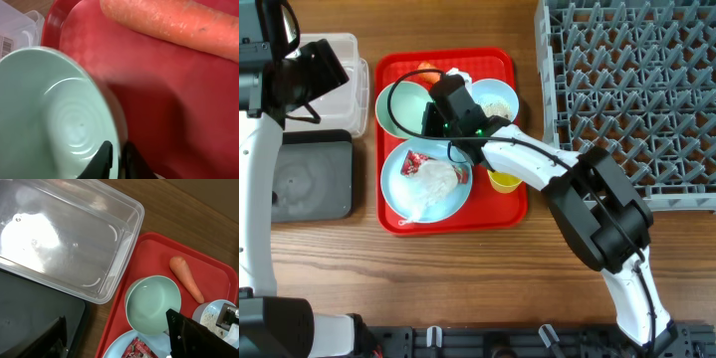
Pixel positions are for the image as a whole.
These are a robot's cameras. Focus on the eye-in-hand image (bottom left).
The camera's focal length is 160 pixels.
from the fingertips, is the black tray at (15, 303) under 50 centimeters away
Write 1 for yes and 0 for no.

1

